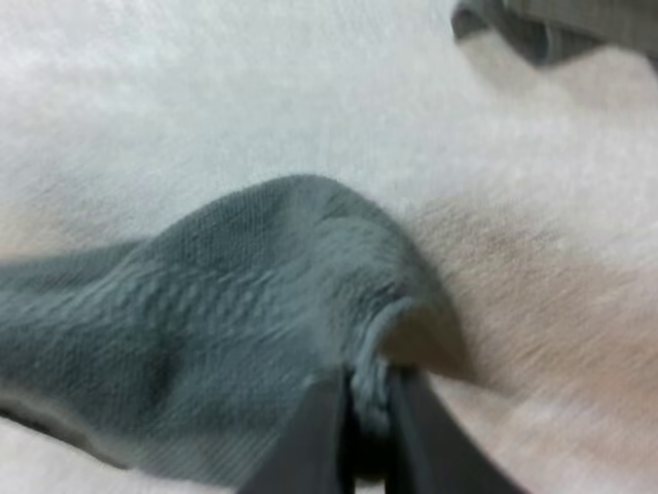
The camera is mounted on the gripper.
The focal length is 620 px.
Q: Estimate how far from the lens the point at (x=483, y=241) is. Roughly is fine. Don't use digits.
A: Thirty-eight centimetres.
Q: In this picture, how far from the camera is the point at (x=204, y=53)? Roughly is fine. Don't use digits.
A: Forty-eight centimetres.
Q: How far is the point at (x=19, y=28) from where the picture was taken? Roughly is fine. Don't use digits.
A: Fifty-six centimetres.
